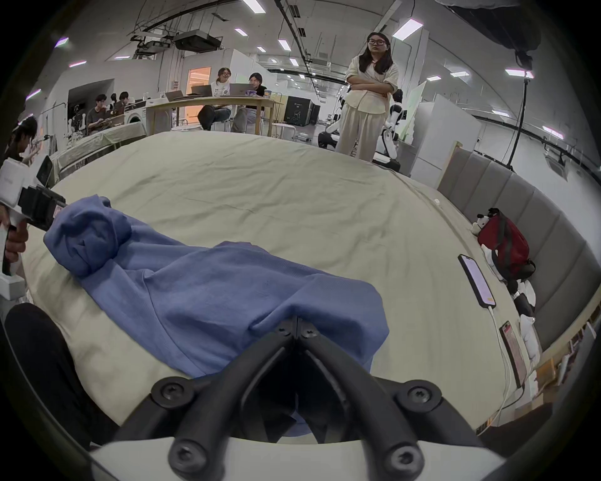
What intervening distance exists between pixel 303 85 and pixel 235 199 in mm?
7993

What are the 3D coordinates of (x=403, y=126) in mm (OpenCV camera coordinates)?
(1793, -1996, 2358)

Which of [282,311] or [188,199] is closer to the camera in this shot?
[282,311]

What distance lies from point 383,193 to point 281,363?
0.584 meters

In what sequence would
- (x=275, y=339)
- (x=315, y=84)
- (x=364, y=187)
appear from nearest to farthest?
(x=275, y=339)
(x=364, y=187)
(x=315, y=84)

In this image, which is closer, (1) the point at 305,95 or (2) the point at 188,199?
(2) the point at 188,199

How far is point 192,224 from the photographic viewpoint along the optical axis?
0.238m

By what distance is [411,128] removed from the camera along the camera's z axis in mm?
2502

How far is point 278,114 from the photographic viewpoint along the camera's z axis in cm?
612.0

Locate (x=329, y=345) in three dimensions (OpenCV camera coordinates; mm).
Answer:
(13, 48, 72)

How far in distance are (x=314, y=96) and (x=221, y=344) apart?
8.089 metres

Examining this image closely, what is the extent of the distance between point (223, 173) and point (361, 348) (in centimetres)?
44.4

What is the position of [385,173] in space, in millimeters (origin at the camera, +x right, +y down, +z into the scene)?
(425, -336, 789)

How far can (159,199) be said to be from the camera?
269 millimetres

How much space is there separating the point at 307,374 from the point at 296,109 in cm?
794.0

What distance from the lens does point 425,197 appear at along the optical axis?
654mm

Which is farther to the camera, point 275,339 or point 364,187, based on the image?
point 364,187

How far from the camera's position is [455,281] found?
26.8 centimetres

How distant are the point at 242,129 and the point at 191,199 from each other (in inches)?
92.89

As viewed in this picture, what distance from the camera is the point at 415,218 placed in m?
0.440

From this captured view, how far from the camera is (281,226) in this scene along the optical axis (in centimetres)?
27.8

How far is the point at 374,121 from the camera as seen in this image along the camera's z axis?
3.656 feet

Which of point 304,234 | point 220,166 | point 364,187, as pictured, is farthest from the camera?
point 364,187
